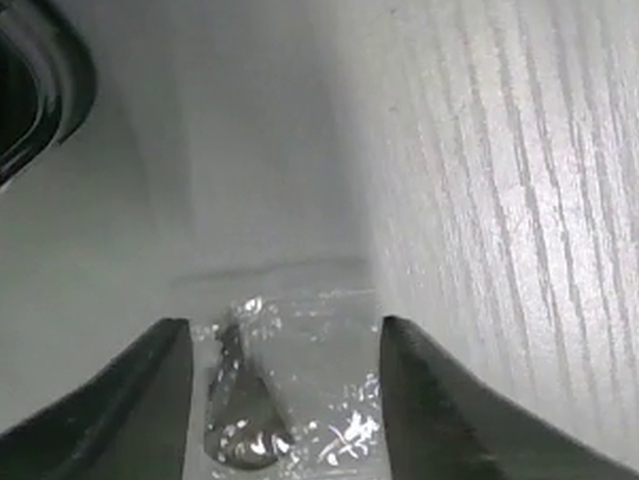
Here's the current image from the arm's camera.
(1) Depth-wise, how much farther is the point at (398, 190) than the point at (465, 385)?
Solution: 5.0 centimeters.
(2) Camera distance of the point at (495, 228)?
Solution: 16.4 centimeters.
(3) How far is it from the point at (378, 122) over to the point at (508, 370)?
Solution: 5.8 centimeters.
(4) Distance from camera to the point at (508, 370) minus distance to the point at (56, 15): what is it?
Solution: 3.1 centimeters.
